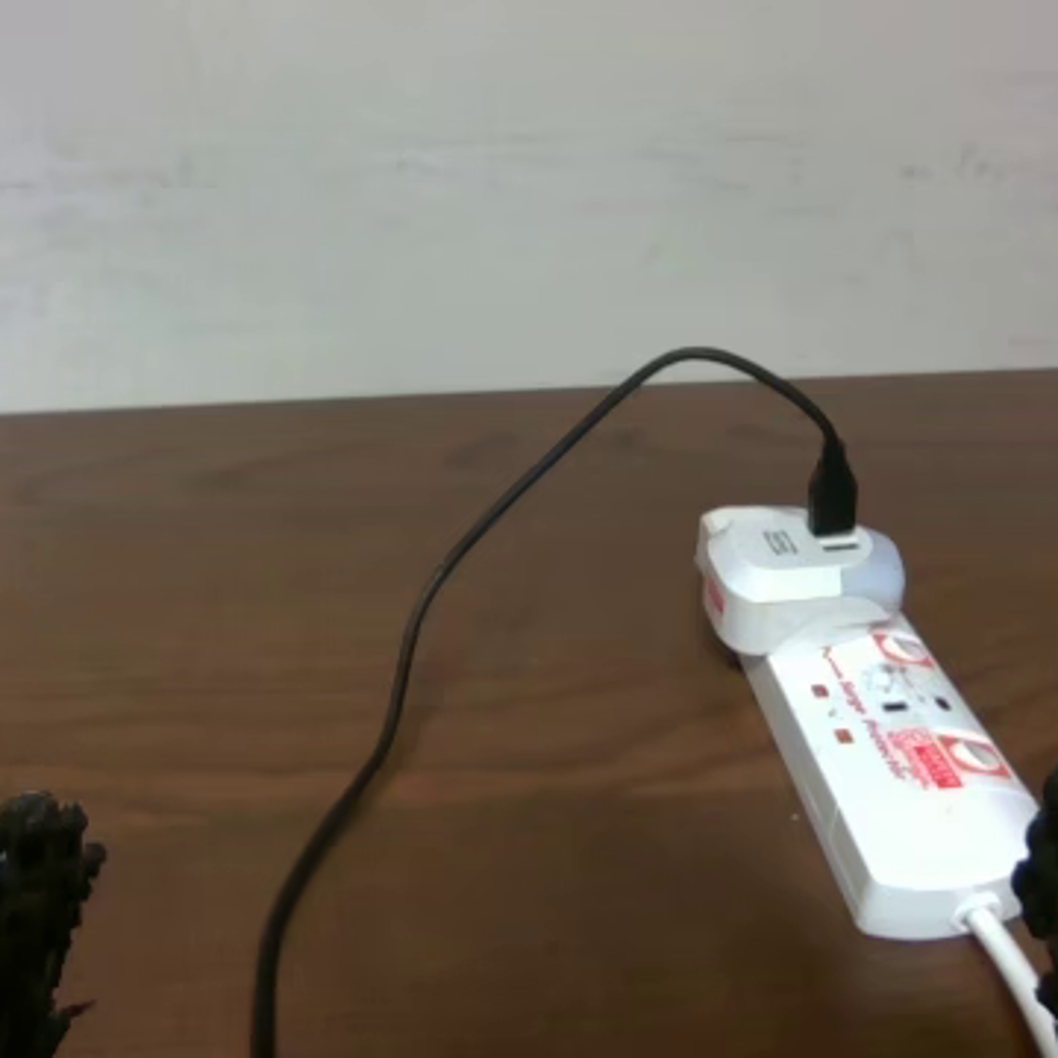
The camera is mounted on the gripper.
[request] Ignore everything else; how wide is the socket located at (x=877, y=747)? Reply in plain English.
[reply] From the image, the width of the socket located at (x=877, y=747) is estimated at 6.1 centimetres.
